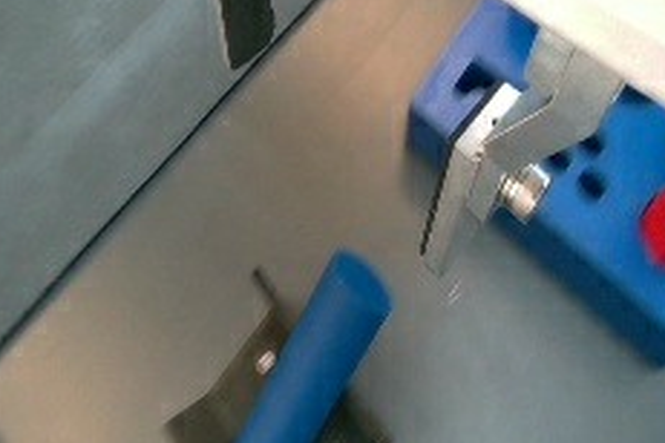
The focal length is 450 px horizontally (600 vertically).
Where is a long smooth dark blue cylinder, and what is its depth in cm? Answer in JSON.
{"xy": [349, 303], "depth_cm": 23.7}
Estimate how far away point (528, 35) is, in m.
0.36
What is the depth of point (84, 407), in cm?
36.2
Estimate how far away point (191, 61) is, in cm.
41.2
